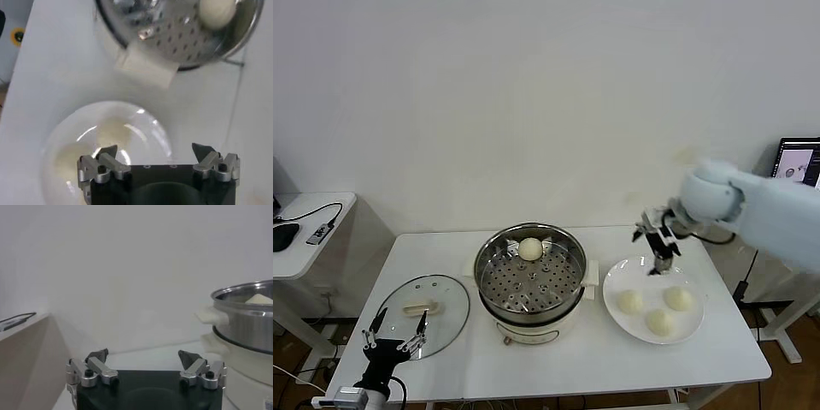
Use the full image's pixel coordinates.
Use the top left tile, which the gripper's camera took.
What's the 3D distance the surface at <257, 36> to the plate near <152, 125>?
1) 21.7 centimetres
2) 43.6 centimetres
2) 43.6 centimetres
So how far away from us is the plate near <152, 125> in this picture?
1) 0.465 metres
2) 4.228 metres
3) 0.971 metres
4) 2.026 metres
1) 0.465 metres
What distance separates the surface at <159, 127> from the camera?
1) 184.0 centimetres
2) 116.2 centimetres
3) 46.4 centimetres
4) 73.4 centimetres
3) 46.4 centimetres
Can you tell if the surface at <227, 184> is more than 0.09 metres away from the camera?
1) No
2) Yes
2) Yes
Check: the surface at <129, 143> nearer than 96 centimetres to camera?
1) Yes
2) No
1) Yes
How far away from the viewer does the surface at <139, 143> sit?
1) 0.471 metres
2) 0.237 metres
1) 0.471 metres
